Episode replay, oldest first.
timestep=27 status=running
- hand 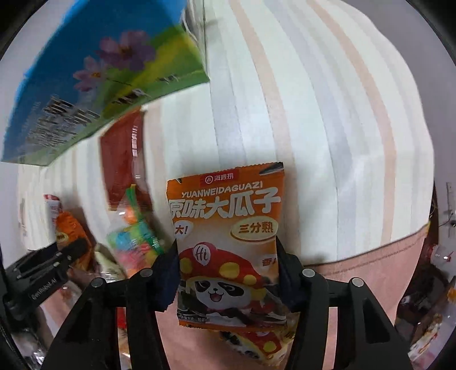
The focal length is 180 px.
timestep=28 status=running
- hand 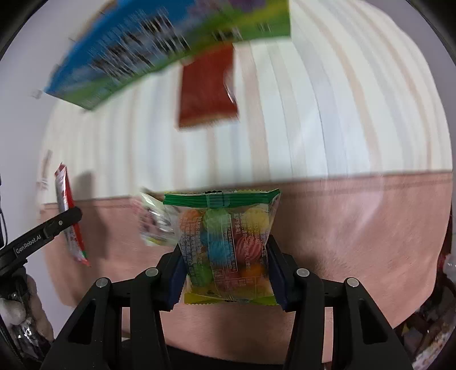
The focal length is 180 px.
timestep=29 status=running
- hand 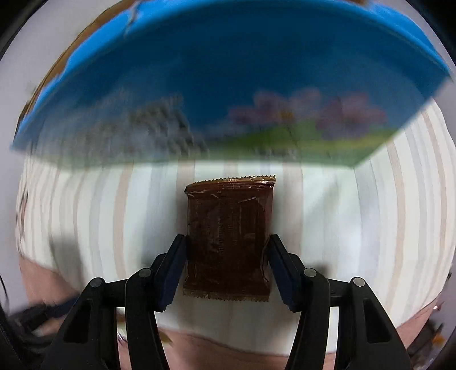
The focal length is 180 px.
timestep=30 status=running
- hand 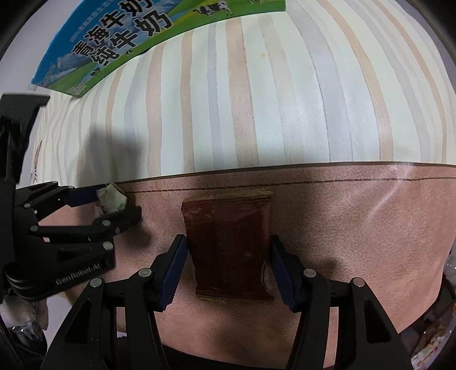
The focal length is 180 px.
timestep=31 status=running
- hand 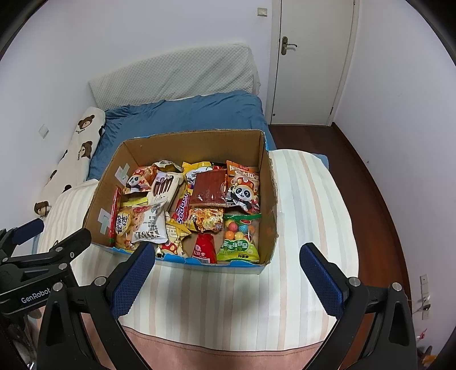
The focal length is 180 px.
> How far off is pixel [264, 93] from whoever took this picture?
1.498 m
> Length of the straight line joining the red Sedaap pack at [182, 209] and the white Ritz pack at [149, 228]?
0.075 m
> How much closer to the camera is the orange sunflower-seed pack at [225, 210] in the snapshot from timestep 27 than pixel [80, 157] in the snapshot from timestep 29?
0.020 m
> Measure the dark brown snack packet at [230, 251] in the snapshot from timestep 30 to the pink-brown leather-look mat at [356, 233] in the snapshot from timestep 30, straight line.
0.092 m
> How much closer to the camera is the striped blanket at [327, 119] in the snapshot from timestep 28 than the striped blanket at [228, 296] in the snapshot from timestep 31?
0.142 m
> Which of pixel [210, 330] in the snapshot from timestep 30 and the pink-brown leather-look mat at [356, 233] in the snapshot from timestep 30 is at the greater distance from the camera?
Pixel [210, 330] in the snapshot from timestep 30
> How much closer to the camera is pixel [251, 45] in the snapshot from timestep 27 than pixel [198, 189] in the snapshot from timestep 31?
0.226 m
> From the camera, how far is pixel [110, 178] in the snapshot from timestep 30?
0.158 m
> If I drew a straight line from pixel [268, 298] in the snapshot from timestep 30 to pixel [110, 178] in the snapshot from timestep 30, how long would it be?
0.184 m
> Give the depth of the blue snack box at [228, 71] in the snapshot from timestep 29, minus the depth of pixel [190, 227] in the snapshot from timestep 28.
-0.051 m
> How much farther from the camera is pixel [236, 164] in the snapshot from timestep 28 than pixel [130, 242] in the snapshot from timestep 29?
0.038 m
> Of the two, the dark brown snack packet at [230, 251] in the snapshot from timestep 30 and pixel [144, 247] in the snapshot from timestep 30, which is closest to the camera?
The dark brown snack packet at [230, 251] in the snapshot from timestep 30
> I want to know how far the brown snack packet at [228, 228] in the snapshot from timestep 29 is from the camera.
0.099 m
